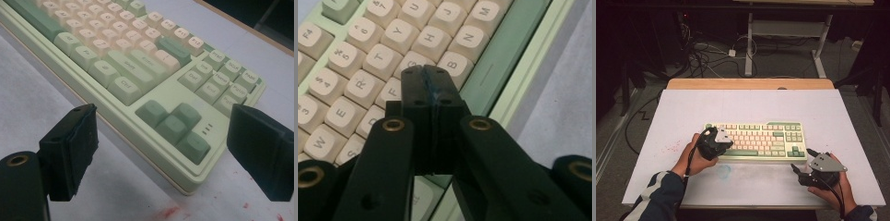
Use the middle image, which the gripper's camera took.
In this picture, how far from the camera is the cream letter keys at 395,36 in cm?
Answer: 14.4cm
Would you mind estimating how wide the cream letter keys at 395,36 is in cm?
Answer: 1.8cm
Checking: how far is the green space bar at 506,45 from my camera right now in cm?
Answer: 13.4cm
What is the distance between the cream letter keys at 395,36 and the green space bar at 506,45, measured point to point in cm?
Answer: 6.1cm
